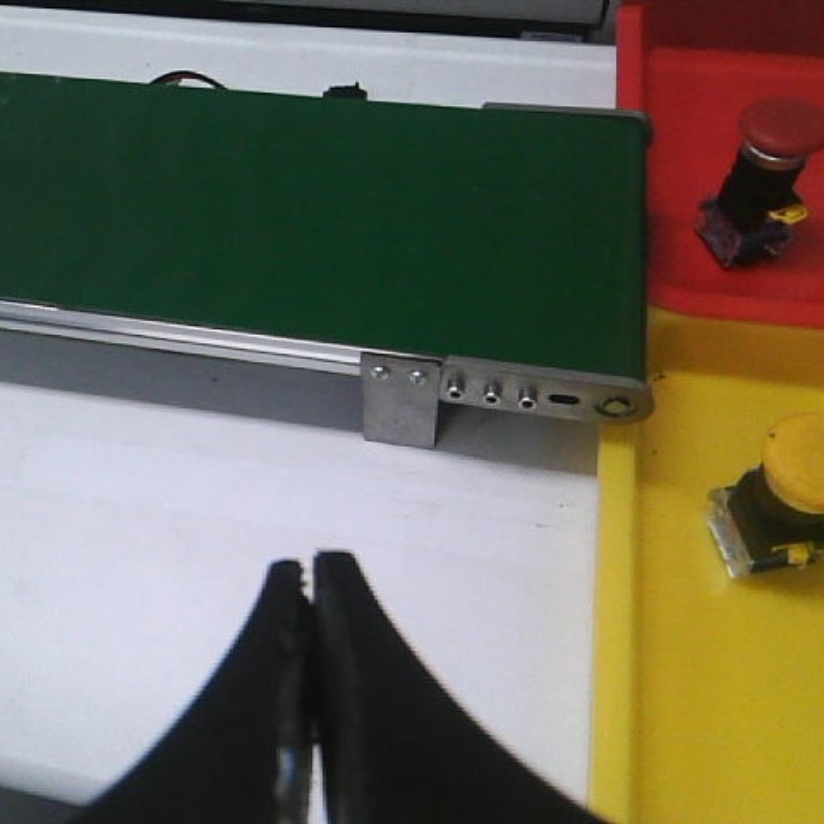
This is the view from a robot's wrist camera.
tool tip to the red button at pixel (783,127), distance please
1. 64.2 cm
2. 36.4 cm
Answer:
2
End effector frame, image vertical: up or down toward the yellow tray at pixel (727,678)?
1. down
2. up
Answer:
1
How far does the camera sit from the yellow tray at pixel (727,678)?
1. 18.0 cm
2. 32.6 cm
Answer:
2
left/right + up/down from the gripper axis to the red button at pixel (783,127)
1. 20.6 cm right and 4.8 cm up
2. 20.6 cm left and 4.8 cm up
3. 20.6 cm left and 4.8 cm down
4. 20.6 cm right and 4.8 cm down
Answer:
1
